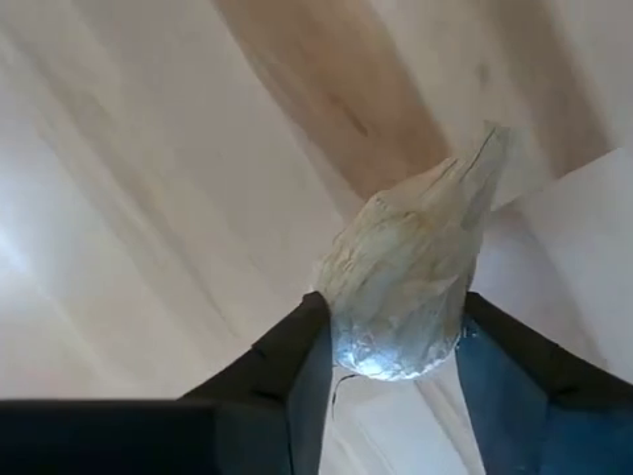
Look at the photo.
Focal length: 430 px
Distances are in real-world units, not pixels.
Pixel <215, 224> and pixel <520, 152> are 0.111 meters apart.
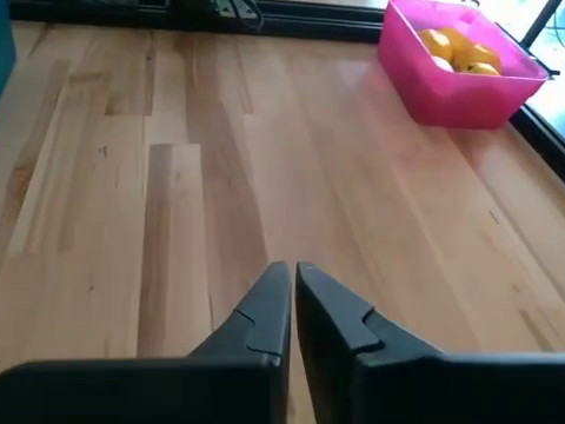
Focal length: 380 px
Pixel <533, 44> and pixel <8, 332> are 3.711 meters apart.
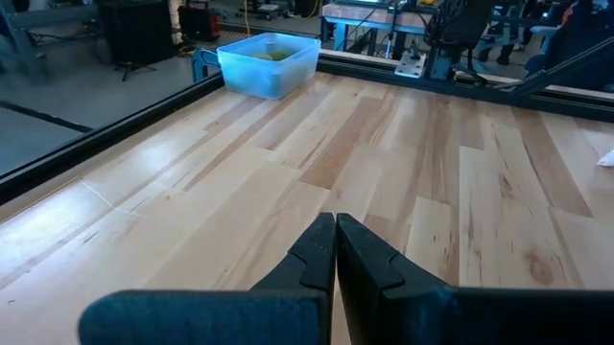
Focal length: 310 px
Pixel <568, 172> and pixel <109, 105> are 2.842 meters apart.
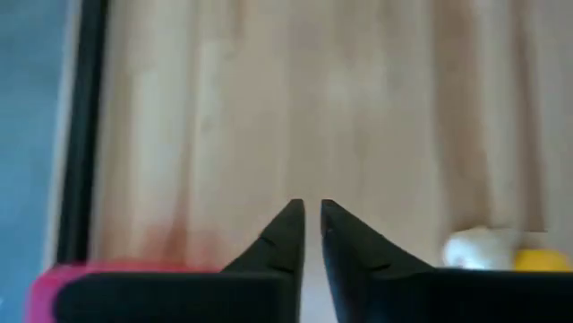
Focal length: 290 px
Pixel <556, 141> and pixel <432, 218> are 0.125 meters apart.
